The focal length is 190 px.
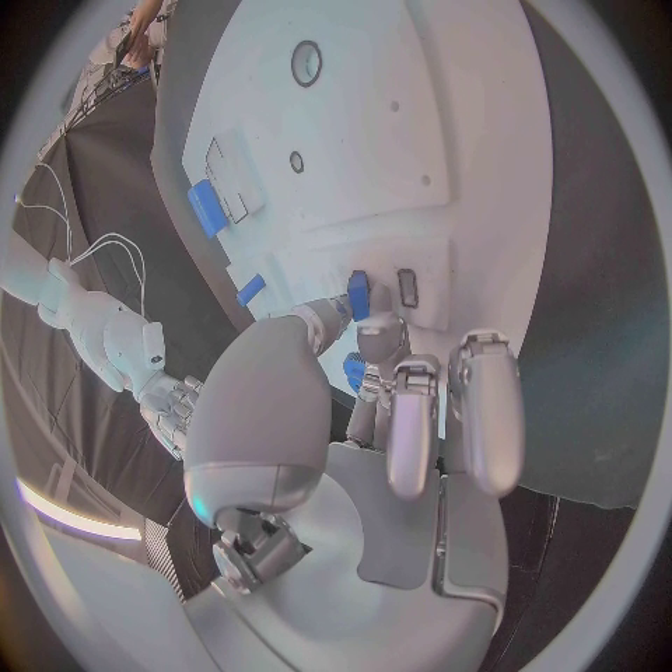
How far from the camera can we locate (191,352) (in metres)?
0.95

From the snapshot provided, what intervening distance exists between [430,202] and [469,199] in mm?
20

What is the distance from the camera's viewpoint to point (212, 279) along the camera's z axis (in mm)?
475

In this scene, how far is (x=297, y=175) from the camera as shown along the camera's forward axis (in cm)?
11.2

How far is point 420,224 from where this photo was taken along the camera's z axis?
0.09 meters

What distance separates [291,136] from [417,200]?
0.291ft

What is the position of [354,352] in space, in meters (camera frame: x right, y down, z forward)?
(0.018, 0.013, 0.225)

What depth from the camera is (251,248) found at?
0.723ft

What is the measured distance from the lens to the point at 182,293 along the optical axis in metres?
0.84

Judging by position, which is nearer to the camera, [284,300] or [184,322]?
[284,300]

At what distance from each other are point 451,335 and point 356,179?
0.10 meters

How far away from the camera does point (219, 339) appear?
3.546 feet

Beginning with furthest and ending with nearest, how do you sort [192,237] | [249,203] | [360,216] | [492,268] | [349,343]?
[192,237] > [349,343] > [249,203] > [360,216] > [492,268]

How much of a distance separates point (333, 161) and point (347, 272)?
0.07 meters

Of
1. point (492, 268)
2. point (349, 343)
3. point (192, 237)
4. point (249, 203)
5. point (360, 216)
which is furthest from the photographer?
point (192, 237)

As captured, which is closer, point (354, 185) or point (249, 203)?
point (354, 185)

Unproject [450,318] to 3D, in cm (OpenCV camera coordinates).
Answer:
(7.6, -1.1, 11.7)

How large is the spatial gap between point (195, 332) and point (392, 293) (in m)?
1.24

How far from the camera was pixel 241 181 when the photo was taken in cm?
13.3

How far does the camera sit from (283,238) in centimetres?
17.2

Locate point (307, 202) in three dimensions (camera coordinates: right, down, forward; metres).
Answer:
(-0.023, -0.079, 0.121)

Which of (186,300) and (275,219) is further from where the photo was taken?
(186,300)

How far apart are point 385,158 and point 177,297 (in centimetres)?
121.5
